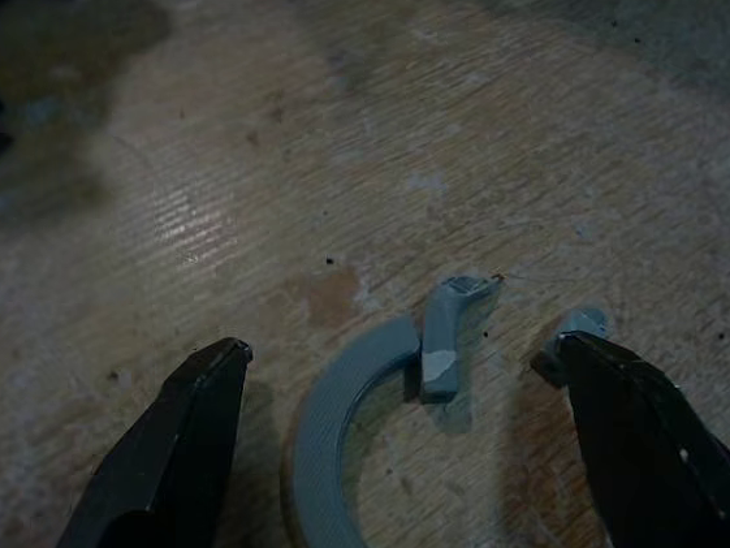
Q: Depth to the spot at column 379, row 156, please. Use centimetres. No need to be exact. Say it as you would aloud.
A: Fifteen centimetres.
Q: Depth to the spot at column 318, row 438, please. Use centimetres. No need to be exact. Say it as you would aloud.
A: Eleven centimetres.
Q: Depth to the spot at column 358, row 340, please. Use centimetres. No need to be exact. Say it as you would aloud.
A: Twelve centimetres.
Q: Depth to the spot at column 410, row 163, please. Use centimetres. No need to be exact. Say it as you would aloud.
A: Fifteen centimetres.
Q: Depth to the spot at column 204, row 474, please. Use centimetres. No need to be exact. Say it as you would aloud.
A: Eight centimetres.
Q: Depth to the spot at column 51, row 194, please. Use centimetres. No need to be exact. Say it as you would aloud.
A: Fourteen centimetres.
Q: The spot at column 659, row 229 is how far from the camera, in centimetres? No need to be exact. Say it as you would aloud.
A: Fourteen centimetres.
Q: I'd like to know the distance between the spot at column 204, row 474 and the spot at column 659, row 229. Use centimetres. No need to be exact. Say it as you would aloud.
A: Thirteen centimetres.
